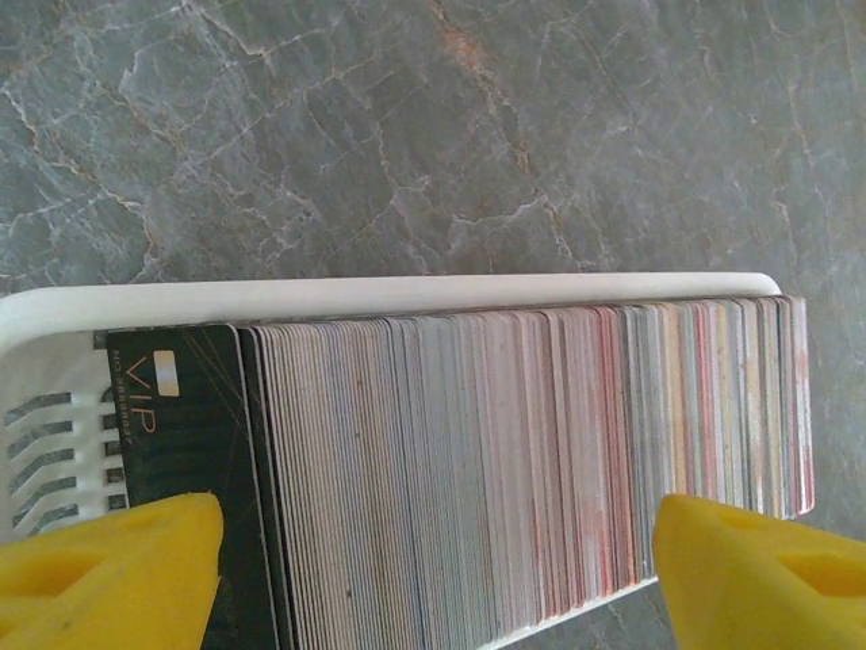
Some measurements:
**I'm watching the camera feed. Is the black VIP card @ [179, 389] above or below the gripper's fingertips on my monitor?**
Above

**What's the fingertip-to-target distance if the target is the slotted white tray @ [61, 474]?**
8.5 centimetres

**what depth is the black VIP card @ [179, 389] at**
10.8 centimetres

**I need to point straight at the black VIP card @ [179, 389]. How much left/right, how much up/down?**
Left: 5.4 centimetres, up: 1.2 centimetres

